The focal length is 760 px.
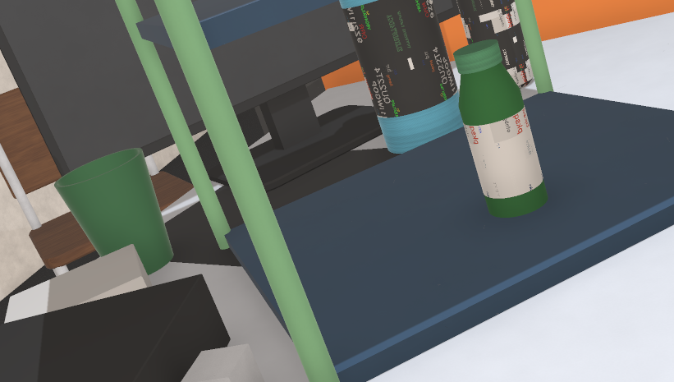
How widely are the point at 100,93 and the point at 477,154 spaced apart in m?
0.44

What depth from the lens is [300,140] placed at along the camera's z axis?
916 millimetres

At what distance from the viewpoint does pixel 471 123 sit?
50.7 centimetres

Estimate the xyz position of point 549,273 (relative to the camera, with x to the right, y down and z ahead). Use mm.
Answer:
(125, 49, 445)

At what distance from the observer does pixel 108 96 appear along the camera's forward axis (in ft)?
2.58

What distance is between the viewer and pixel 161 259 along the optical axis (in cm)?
69.8

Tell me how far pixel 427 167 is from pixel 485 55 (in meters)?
0.20

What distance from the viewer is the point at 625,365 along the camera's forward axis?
0.36 m

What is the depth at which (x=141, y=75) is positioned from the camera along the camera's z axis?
2.628 feet

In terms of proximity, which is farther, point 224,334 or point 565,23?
point 565,23

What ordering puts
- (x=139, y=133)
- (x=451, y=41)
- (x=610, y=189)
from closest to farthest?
1. (x=610, y=189)
2. (x=139, y=133)
3. (x=451, y=41)

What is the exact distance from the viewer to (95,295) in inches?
22.44

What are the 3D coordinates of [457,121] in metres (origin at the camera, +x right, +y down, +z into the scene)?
(0.122, -0.070, 0.768)

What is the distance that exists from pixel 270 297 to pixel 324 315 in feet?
0.21

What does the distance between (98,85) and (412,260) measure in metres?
0.43

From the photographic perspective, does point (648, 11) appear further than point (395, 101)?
Yes

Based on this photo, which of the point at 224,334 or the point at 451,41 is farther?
the point at 451,41

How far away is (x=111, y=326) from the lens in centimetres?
47.1

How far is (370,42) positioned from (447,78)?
86mm

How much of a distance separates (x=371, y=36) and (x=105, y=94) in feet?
0.93

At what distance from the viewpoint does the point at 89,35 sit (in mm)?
770

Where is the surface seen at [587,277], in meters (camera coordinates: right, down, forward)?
(0.147, 0.051, 0.445)

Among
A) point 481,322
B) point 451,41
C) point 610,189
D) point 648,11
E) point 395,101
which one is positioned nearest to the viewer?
point 481,322
